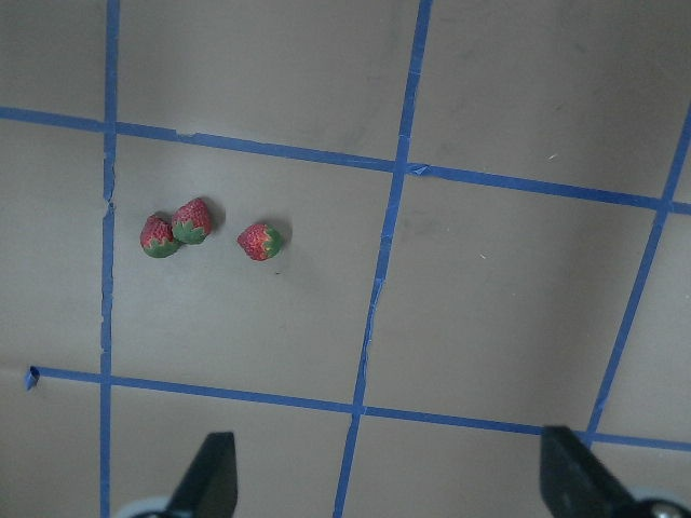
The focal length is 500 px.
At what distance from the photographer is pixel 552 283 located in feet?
1.486

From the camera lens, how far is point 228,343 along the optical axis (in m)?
0.467

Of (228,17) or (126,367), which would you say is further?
(126,367)

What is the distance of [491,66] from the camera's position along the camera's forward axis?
1.317ft

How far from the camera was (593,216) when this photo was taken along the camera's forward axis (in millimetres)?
436

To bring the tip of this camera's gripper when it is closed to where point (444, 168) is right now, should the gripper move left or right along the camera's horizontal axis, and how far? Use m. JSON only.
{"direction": "right", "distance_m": 0.070}

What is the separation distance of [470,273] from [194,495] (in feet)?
1.214

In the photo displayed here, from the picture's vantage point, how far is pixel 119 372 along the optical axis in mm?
474

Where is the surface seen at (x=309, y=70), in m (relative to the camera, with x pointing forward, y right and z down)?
(0.401, -0.030, -0.153)

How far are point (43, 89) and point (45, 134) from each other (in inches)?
1.41

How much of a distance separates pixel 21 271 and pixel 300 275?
0.819ft

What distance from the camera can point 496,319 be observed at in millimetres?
462

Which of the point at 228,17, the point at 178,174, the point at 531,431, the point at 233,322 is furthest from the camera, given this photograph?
the point at 531,431

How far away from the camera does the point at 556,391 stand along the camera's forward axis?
483mm

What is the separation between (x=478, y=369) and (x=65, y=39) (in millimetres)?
453

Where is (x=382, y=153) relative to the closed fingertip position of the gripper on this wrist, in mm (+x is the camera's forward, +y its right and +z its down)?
(260, 18, -148)

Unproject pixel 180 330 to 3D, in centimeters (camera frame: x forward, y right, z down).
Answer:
(46.3, -15.4, 6.4)

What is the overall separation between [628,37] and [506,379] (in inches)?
12.26

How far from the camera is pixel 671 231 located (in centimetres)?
44.0

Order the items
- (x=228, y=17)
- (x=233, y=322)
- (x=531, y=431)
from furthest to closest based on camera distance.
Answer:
(x=531, y=431) → (x=233, y=322) → (x=228, y=17)

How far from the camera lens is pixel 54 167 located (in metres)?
0.421

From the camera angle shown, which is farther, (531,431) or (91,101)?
(531,431)

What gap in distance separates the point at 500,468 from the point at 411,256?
0.245 metres

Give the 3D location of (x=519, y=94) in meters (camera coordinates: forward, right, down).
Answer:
(0.408, 0.141, -0.136)

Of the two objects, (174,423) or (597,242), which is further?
(174,423)

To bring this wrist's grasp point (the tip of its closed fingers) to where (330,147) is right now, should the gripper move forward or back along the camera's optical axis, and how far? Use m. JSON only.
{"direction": "forward", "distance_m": 0.258}

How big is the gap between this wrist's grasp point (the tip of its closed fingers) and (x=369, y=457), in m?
0.369
